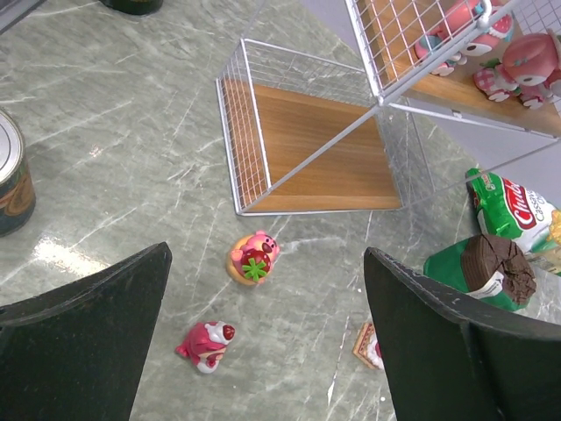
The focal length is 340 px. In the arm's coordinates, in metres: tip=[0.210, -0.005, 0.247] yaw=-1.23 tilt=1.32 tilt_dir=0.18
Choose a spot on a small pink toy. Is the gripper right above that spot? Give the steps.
Small pink toy: at (205, 344)
Where the gripper would land: (145, 308)
Offset right in the picture ≈ 0.047 m
Offset up in the picture ≈ -0.033 m
Picture right, in the arm's axes = (cos(yaw), sin(yaw)) = (cos(-1.23), sin(-1.23)) = (0.334, -0.942)
Picture up, in the arm's axes = (-sin(yaw), cos(yaw)) = (0.942, 0.334)
Move = offset right × picture right + offset up × picture up = 0.047 × (0.334, -0.942) + (-0.033) × (0.942, 0.334) = (-0.015, -0.055) m
Goal = tip + move = (0.210, -0.005) + (-0.015, -0.055) = (0.195, -0.060) m
Distance to move = √((-0.015)² + (-0.055)²) = 0.057 m
Lined up (within 0.02 m)? 0.057 ≥ 0.02, so no
